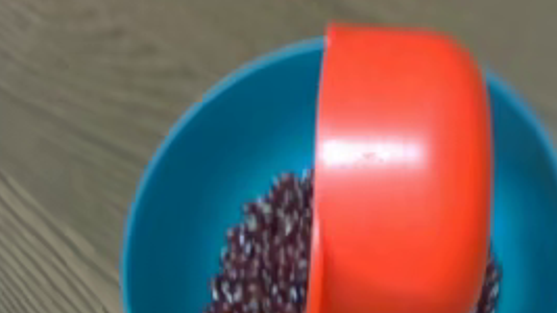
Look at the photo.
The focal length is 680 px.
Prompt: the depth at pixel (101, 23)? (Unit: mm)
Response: 468

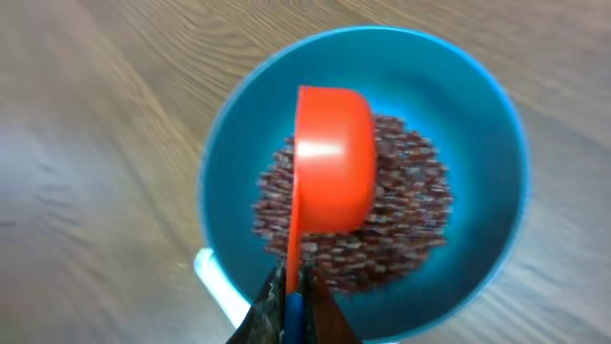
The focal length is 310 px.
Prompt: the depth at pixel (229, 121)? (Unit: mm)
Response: 197

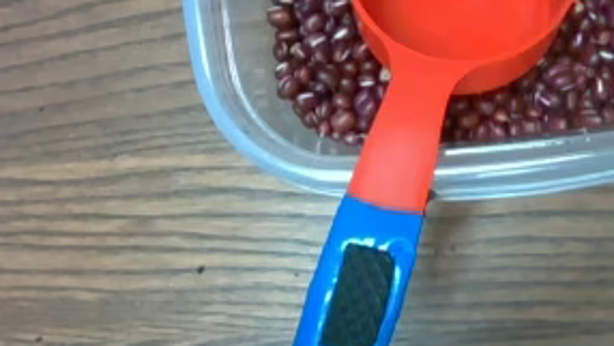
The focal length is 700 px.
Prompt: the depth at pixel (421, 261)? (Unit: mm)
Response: 251

